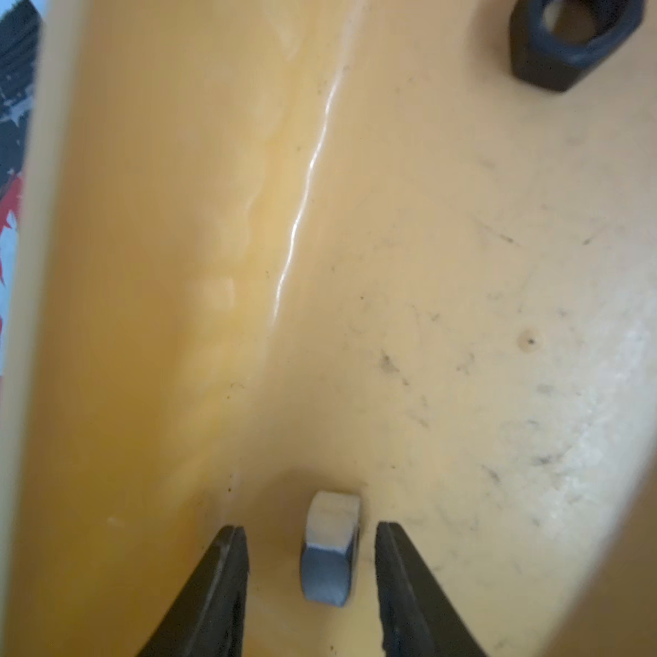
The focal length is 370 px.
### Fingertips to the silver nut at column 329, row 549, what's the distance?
0.3 in.

